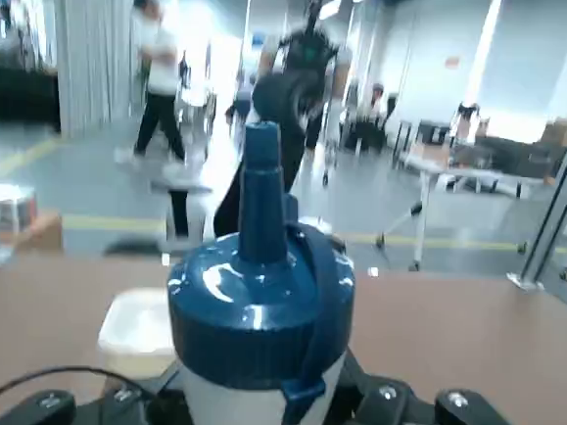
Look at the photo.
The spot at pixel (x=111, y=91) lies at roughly 248.5 in from the camera.
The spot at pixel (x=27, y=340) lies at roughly 20.0 in from the camera.
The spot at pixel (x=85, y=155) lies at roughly 174.7 in from the camera.
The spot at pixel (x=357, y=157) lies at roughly 237.8 in from the camera.
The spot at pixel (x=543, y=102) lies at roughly 167.5 in from the camera.
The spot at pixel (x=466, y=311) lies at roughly 28.7 in from the camera.
